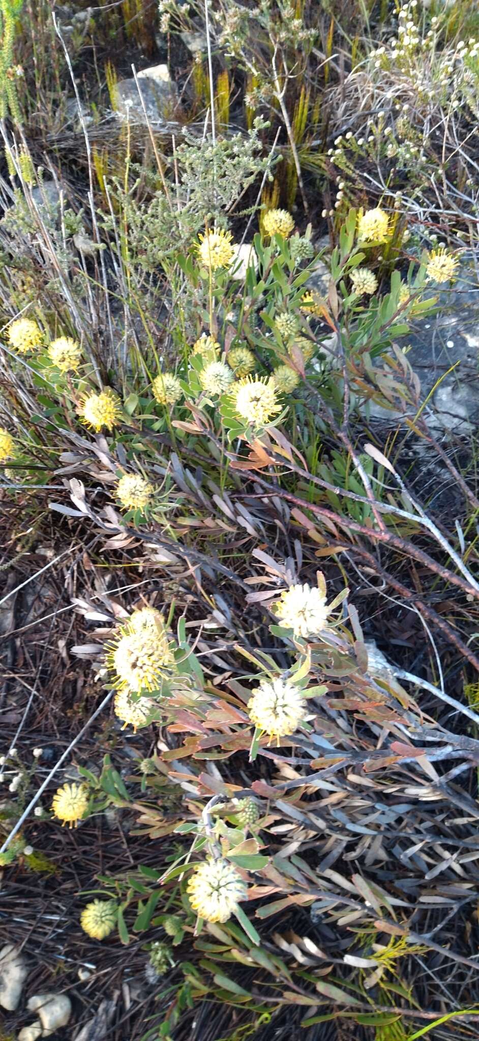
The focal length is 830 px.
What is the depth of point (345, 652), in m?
0.62
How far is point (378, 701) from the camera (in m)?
0.61
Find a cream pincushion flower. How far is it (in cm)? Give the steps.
Position in the image: (215, 890)
Edges: (213, 921), (220, 858)
Apparent size = sqrt((220 - 213)^2 + (921 - 858)^2) = 63 px
Actual size: about 4.3 cm
Distance from the camera = focal length * actual size / apparent size = 830 * 4.3 / 63 = 56.7 cm
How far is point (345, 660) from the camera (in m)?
0.62
